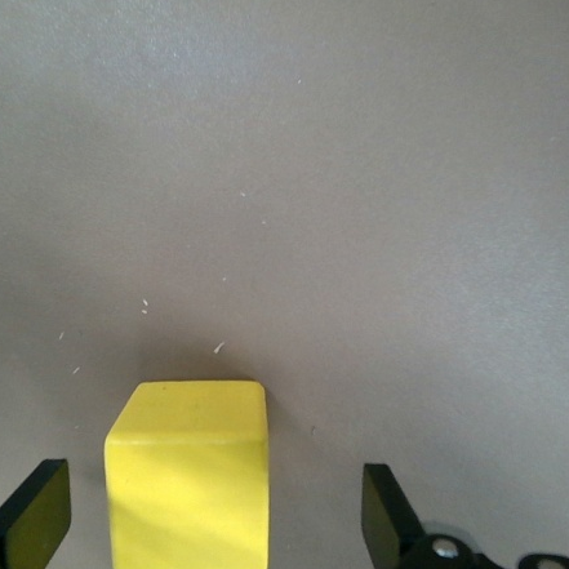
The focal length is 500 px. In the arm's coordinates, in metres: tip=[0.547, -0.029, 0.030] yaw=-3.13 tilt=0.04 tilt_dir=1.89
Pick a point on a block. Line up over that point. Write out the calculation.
Block: pixel (186, 480)
Going straight down, the gripper lands at: (220, 475)
Gap right in the image: about -0.010 m
Gap up in the image: about 0.006 m
Image right, in the arm's axes = (cos(yaw), sin(yaw)) = (cos(-3.13), sin(-3.13)) = (-1.000, -0.012)
Image up, in the arm's axes = (-sin(yaw), cos(yaw)) = (0.012, -1.000)
Move = gap right * image right + gap up * image up = -0.010 * (-1.000, -0.012) + 0.006 * (0.012, -1.000) = (0.010, -0.006) m
New position = tip + move = (0.547, -0.029) + (0.010, -0.006) = (0.557, -0.035) m
Distance to move = sqrt(0.010^2 + (-0.006)^2) = 0.012 m
Lined up before moving (within 0.02 m)? 0.012 < 0.02, so yes
